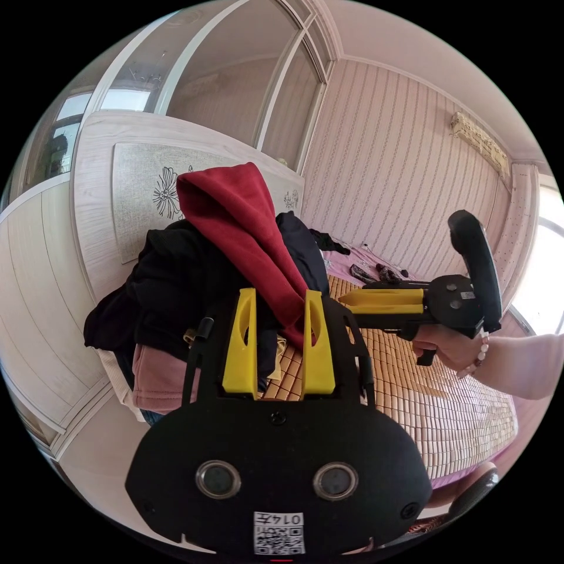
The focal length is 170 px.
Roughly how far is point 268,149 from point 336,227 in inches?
48.93

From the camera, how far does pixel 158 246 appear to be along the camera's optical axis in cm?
17.7

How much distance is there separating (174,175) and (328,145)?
192.7cm

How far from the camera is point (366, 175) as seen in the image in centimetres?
154.5

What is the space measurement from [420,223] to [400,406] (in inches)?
83.61

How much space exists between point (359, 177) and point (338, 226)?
2.236 ft

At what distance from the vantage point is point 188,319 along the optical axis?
0.638 feet

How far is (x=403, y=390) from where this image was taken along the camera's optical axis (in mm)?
391

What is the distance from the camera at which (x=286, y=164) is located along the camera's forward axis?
1.53 m

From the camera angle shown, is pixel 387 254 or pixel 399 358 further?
pixel 387 254

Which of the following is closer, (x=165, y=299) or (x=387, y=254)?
(x=165, y=299)

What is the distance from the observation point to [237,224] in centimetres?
20.0

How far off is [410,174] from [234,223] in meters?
2.28

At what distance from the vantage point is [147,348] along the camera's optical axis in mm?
171

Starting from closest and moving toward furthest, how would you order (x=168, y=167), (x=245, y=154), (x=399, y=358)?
(x=168, y=167)
(x=399, y=358)
(x=245, y=154)

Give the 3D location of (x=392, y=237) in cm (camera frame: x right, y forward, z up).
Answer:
(134.7, 177.0, 64.2)

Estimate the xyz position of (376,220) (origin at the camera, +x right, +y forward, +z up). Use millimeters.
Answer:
(1131, 1757, 830)

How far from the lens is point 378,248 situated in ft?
6.26

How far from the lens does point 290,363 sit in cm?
41.7

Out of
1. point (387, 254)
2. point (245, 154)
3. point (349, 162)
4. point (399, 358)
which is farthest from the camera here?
point (387, 254)

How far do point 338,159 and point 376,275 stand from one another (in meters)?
1.46

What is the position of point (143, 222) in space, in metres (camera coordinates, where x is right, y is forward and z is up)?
(-0.428, 0.367, 0.199)

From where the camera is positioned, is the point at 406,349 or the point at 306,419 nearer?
the point at 306,419
